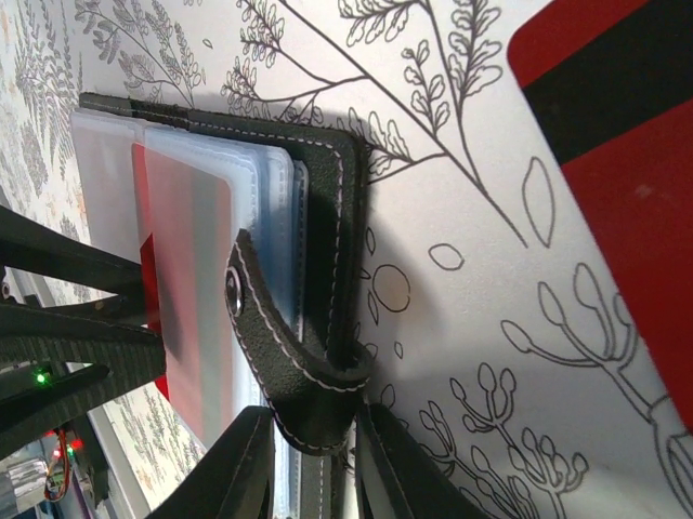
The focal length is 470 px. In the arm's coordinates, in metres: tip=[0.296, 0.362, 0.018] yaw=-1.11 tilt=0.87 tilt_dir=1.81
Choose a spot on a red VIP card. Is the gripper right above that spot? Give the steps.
Red VIP card: pixel (632, 76)
Where the gripper would land: (321, 428)
Error right in the picture ~ 0.044 m
Error up in the picture ~ 0.064 m
Picture right, in the arm's axes = (cos(yaw), sin(yaw)) = (cos(-1.11), sin(-1.11)) = (0.445, -0.896)
Picture up, in the arm's axes = (-sin(yaw), cos(yaw)) = (0.896, 0.445)
Move = error right * picture right + error up * picture up = 0.044 * (0.445, -0.896) + 0.064 * (0.896, 0.445) = (0.077, -0.011) m
Goal = tip + move = (0.296, 0.362) + (0.077, -0.011) = (0.373, 0.351) m
Length of the move = sqrt(0.077**2 + (-0.011)**2) = 0.078 m
Lined up (within 0.02 m)? 0.078 >= 0.02, so no
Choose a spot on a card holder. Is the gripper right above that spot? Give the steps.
Card holder: pixel (311, 372)
Where the gripper would land: (321, 428)
Error right in the picture ~ 0.009 m (measured parallel to the ground, though from here the point appears left of the landing spot)
Error up in the picture ~ 0.020 m
Picture right, in the arm's axes = (cos(yaw), sin(yaw)) = (cos(-1.11), sin(-1.11)) = (0.445, -0.896)
Picture up, in the arm's axes = (-sin(yaw), cos(yaw)) = (0.896, 0.445)
Move = error right * picture right + error up * picture up = 0.009 * (0.445, -0.896) + 0.020 * (0.896, 0.445) = (0.022, 0.001) m
Goal = tip + move = (0.296, 0.362) + (0.022, 0.001) = (0.318, 0.363) m
Length of the move = sqrt(0.022**2 + 0.001**2) = 0.022 m
Lined up (within 0.02 m)? 0.022 >= 0.02, so no
